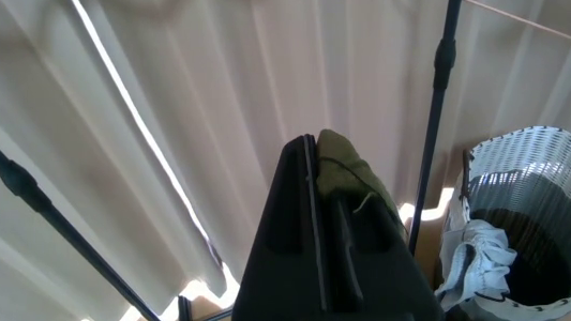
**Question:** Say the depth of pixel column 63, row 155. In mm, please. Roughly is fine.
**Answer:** Approximately 723 millimeters

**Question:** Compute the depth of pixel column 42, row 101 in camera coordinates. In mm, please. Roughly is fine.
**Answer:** Approximately 653 millimeters

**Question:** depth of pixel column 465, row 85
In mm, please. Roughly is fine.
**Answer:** Approximately 929 millimeters

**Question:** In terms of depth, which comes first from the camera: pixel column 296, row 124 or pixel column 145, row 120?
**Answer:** Pixel column 145, row 120

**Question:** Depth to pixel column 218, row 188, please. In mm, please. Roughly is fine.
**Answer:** Approximately 932 millimeters

